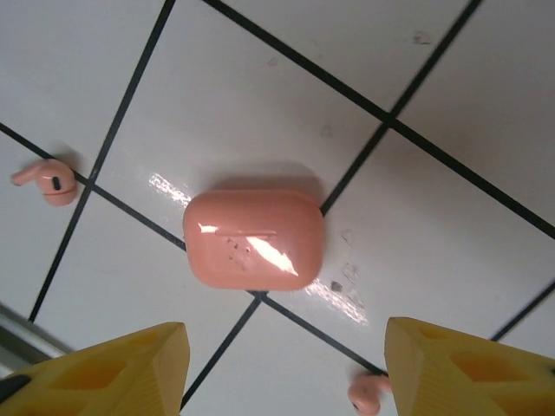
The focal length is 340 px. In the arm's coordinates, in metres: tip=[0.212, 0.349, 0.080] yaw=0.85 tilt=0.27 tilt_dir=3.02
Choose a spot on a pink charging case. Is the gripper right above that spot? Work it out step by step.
Pink charging case: at (253, 238)
Where the gripper would land: (302, 266)
Error right in the image ≈ -0.020 m
Error up in the image ≈ 0.012 m
Image right, in the arm's axes = (cos(yaw), sin(yaw)) = (cos(0.85), sin(0.85)) = (0.660, 0.751)
Image up, in the arm's axes = (-sin(yaw), cos(yaw)) = (-0.751, 0.660)
Move = error right × image right + error up × image up = -0.020 × (0.660, 0.751) + 0.012 × (-0.751, 0.660) = (-0.022, -0.007) m
New position = tip + move = (0.212, 0.349) + (-0.022, -0.007) = (0.190, 0.342) m
Distance to move = √((-0.022)² + (-0.007)²) = 0.023 m
Lined up (within 0.02 m)? 0.023 ≥ 0.02, so no
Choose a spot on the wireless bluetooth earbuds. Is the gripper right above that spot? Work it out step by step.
Wireless bluetooth earbuds: at (48, 180)
Where the gripper would land: (302, 266)
Error right in the image ≈ -0.117 m
Error up in the image ≈ 0.035 m
Image right, in the arm's axes = (cos(yaw), sin(yaw)) = (cos(0.85), sin(0.85)) = (0.660, 0.751)
Image up, in the arm's axes = (-sin(yaw), cos(yaw)) = (-0.751, 0.660)
Move = error right × image right + error up × image up = -0.117 × (0.660, 0.751) + 0.035 × (-0.751, 0.660) = (-0.104, -0.065) m
New position = tip + move = (0.212, 0.349) + (-0.104, -0.065) = (0.108, 0.284) m
Distance to move = √((-0.104)² + (-0.065)²) = 0.123 m
Lined up (within 0.02 m)? 0.123 ≥ 0.02, so no
